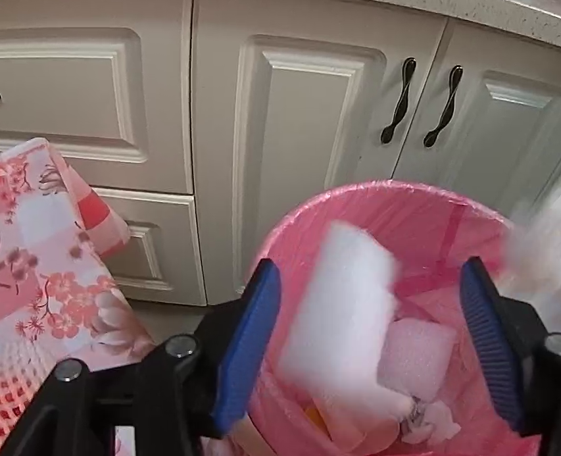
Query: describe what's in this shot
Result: A gripper with blue-padded fingers is over a pink-lined bin with a blurry white object and other trash in it, in front of light-colored kitchen cabinets.
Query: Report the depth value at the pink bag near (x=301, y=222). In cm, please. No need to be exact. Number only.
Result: 29
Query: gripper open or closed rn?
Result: Open
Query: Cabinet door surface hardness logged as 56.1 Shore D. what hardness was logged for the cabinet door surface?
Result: 56.1 Shore D
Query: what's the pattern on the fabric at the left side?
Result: It has a floral print with pink and red blossoms on a pale background.
